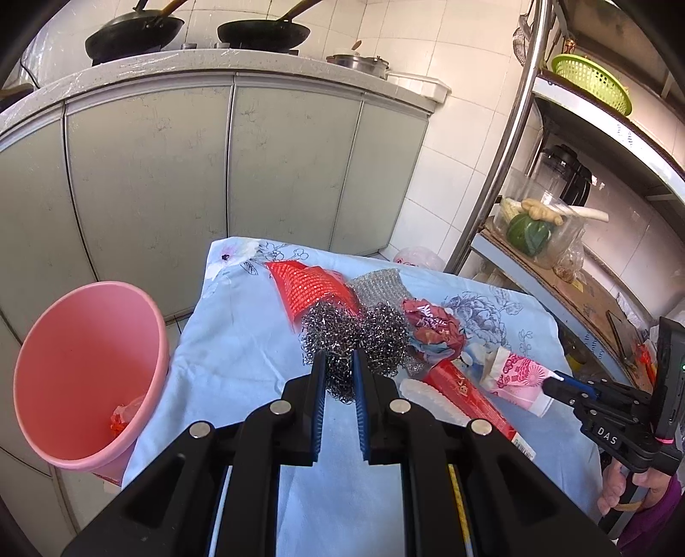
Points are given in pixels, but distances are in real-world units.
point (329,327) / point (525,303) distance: 376mm
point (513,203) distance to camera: 468mm
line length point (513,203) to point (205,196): 722mm
